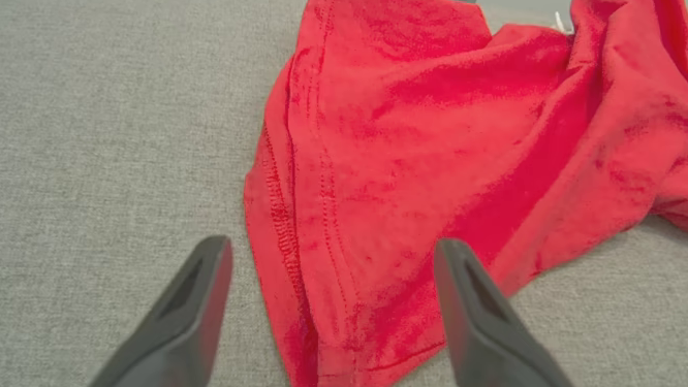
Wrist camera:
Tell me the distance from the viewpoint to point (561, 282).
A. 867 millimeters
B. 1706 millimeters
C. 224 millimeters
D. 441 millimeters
C. 224 millimeters
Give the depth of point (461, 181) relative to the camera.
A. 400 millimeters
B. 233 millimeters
B. 233 millimeters
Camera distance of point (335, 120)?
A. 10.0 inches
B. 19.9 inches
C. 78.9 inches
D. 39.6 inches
A. 10.0 inches
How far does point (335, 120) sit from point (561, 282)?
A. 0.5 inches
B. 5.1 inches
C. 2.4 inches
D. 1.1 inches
B. 5.1 inches
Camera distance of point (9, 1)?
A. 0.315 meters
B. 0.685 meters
A. 0.315 meters
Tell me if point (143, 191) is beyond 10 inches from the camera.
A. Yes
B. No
B. No
